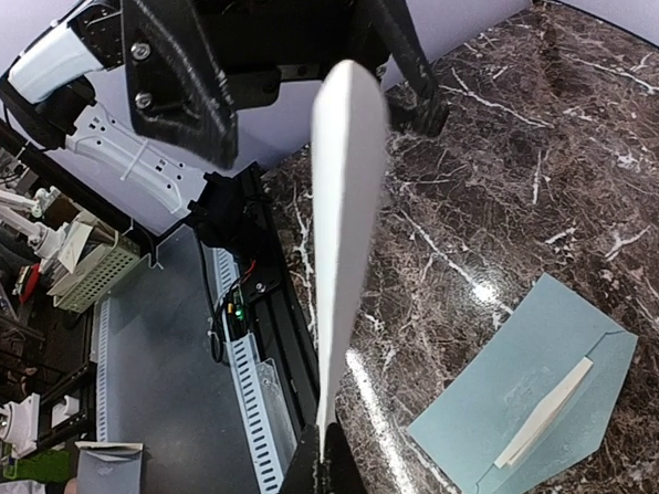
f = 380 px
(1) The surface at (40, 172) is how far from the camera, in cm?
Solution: 56.0
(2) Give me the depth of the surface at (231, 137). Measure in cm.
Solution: 9.3
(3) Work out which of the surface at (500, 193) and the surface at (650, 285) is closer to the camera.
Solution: surface at (650, 285)
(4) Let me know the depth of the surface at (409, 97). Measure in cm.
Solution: 61.2
